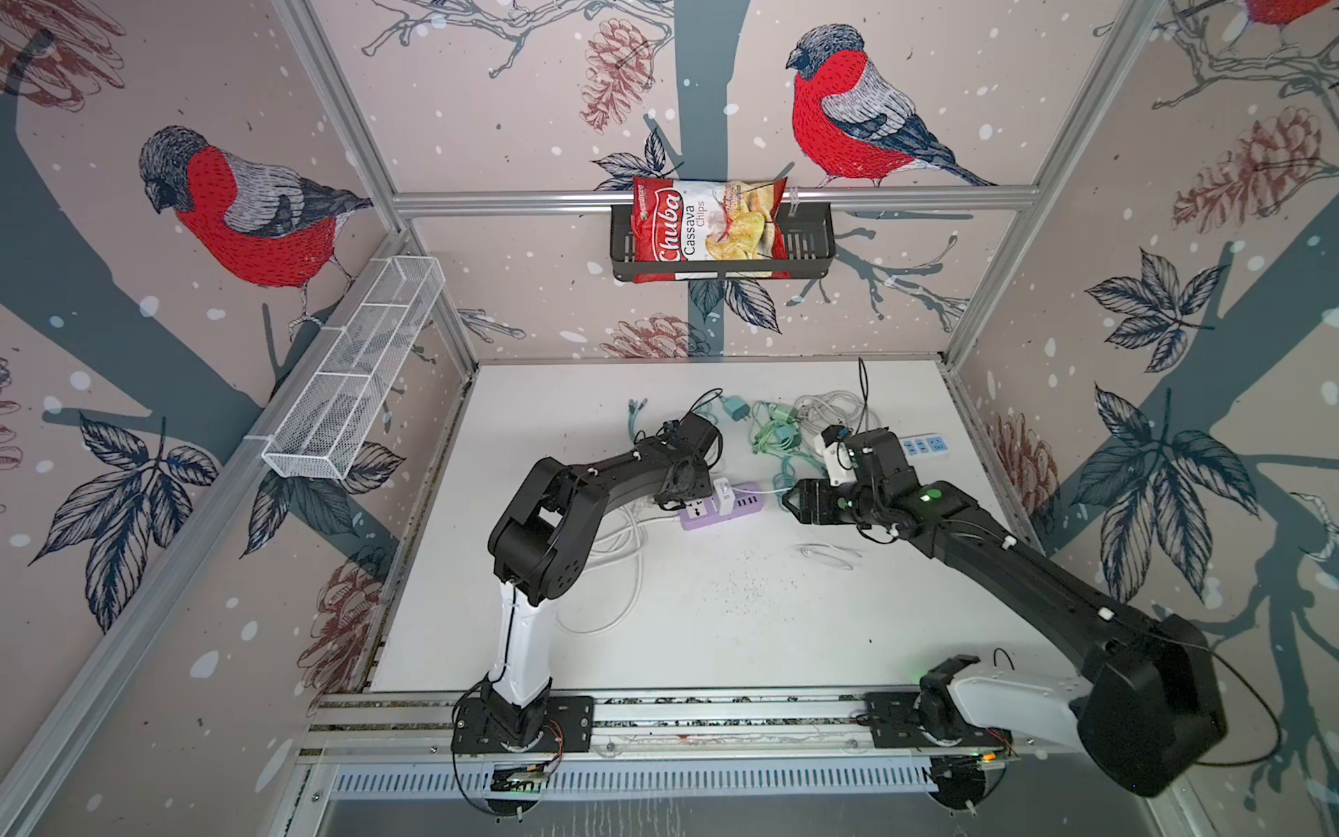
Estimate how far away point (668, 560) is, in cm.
92.3
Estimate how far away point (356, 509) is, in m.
0.869
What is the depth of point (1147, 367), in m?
0.741
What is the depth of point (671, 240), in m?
0.907
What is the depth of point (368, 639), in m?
0.873
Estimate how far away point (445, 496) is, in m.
1.009
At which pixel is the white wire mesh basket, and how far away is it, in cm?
(320, 427), 72.2 cm
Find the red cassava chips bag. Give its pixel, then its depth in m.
(683, 229), 0.908 m
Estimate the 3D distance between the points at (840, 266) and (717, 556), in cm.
67.3
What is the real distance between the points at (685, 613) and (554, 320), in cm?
73.4
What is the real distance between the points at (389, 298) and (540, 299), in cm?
31.8
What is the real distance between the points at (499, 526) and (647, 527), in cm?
43.4
